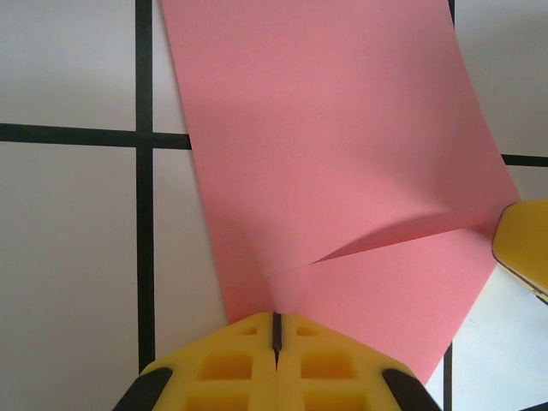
Input: Find the depth of point (193, 105). In millimeters, please.
Output: 88 mm.
Input: What distance separates point (382, 199) from the camera in millimeters?
Output: 108 mm.
Input: Can you tell how far point (258, 38) is from the camera in millimeters?
Output: 93 mm.
Input: For point (479, 175) and point (122, 385), which is farther from the camera?
Output: Point (479, 175).
